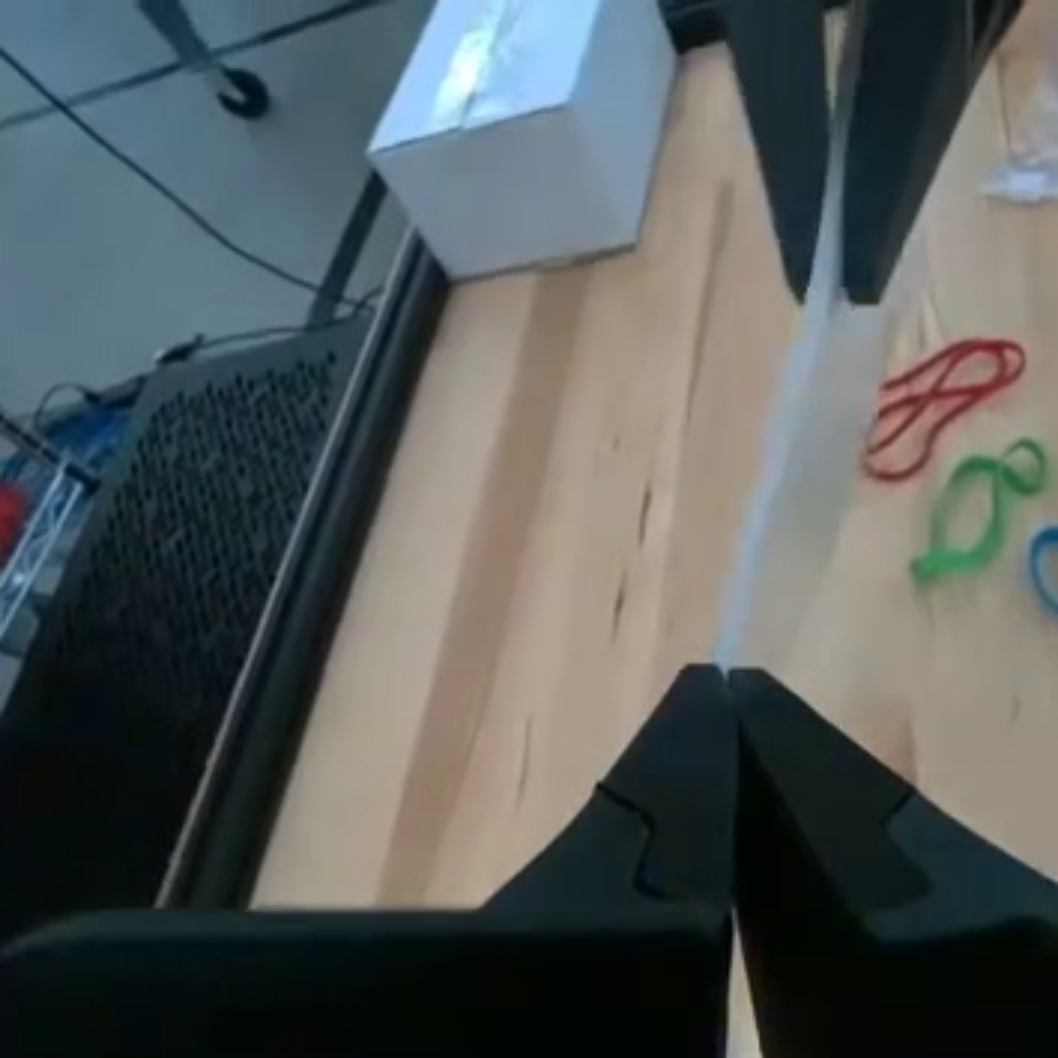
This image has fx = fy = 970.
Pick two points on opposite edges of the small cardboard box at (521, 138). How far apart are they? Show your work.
Real size ≈ 13.7 cm
Edge pixels: (375, 138), (659, 138)
Size in the image = 659 − 375 = 284 px
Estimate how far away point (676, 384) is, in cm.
40.3
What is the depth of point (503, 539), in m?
0.39
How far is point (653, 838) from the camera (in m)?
0.07
